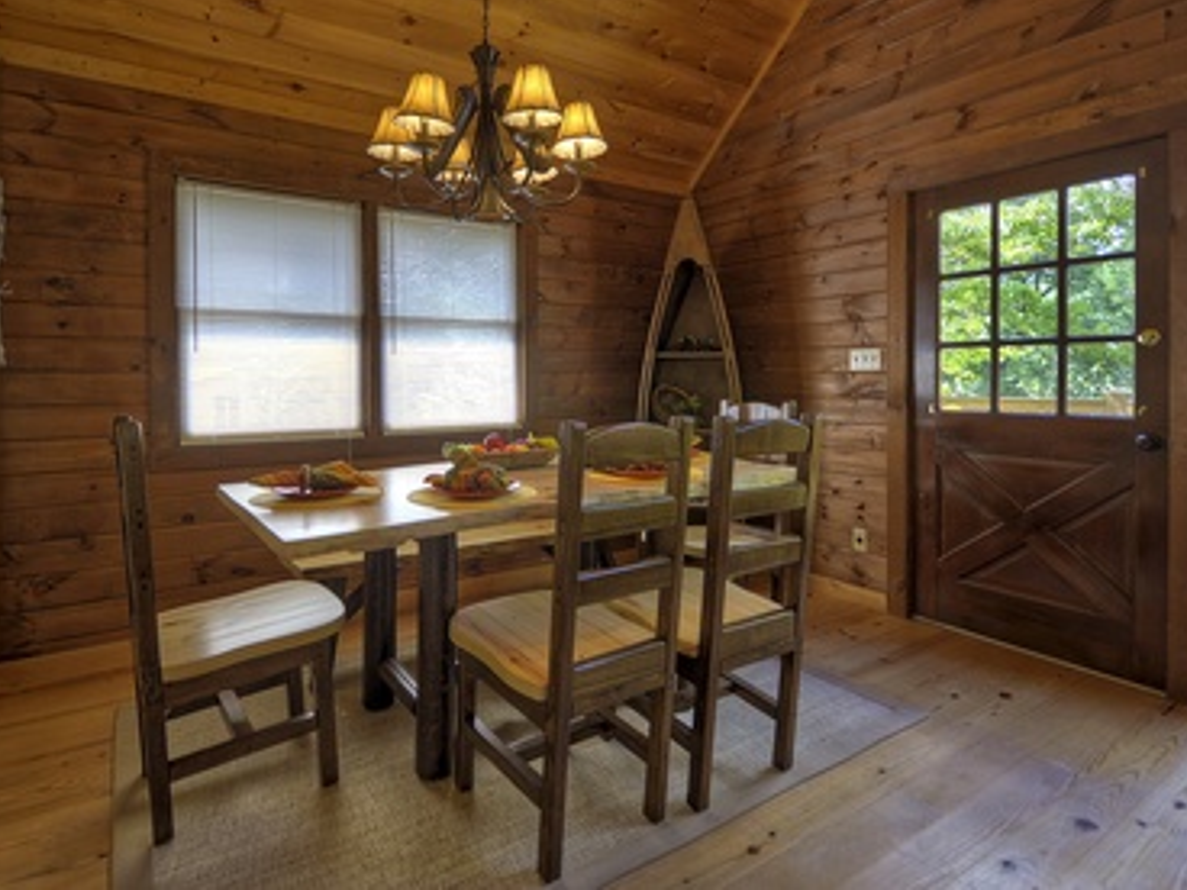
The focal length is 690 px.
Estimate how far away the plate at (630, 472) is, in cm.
217.4
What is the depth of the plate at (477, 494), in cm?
179.8
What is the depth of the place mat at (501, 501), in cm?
180.2
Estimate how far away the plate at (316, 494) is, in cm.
188.6
